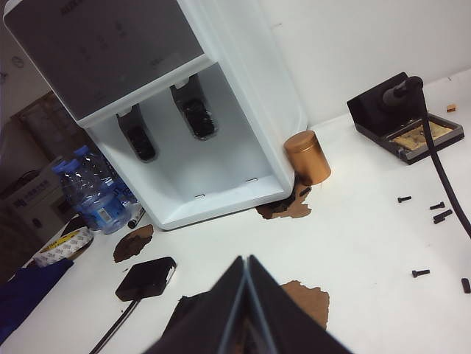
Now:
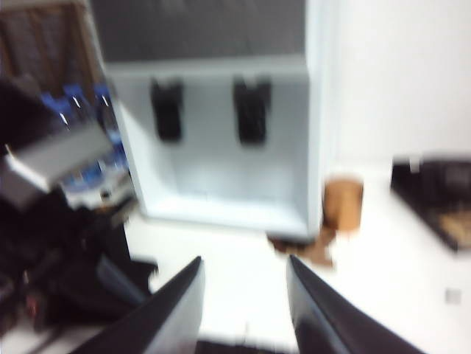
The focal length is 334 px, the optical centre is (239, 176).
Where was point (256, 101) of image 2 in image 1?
[194, 100]
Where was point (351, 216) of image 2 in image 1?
[318, 166]
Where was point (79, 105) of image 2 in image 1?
[90, 160]
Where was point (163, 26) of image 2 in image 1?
[101, 73]
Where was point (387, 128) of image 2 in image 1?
[343, 79]
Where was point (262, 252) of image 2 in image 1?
[253, 222]
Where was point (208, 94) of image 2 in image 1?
[163, 110]
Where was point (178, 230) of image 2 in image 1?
[187, 230]
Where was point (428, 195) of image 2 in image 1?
[381, 122]
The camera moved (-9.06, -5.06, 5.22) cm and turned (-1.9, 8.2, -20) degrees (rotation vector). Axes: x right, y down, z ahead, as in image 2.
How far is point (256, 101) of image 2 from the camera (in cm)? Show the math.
Match in image 1: (194, 100)
Lens distortion: small
Corrected for the turn = (194, 100) rotated by (1.9, -8.2, 20) degrees = (176, 67)
Parallax in x = 176 - 256 = -80 px
Pixels from centre = 176 - 239 = -63 px
Depth = (focal length * move right - pixels from centre * move ahead) / parallax = (334 * (-9.06) - (-63) * 5.22) / (-80) = (-3026.04 - (-328.86)) / (-80) = -2697.18 / (-80) = 33.7 cm
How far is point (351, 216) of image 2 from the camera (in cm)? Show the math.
Match in image 1: (318, 166)
Lens distortion: small
Corrected for the turn = (318, 166) rotated by (1.9, -8.2, 20) degrees = (270, 174)
Parallax in x = 270 - 351 = -81 px
Pixels from centre = 270 - 239 = 31 px
Depth = (focal length * move right - pixels from centre * move ahead) / parallax = (334 * (-9.06) - 31 * 5.22) / (-81) = (-3026.04 - 161.82) / (-81) = -3187.86 / (-81) = 39.4 cm
